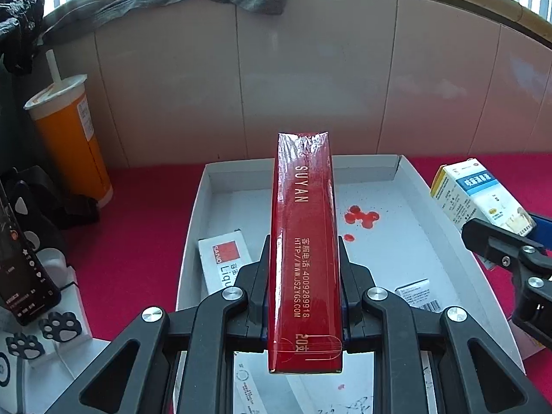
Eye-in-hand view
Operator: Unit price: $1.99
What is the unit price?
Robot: The unit price is $1.99.
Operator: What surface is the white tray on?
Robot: A red cloth-like surface
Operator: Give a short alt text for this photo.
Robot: A robot gripper holds a slim, shiny red box above a white tray.
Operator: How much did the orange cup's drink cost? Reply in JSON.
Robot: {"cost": null, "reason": "can't tell from the photo"}
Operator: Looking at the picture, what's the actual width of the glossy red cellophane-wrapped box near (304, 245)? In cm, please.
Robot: Best guess: 2.1 centimetres.
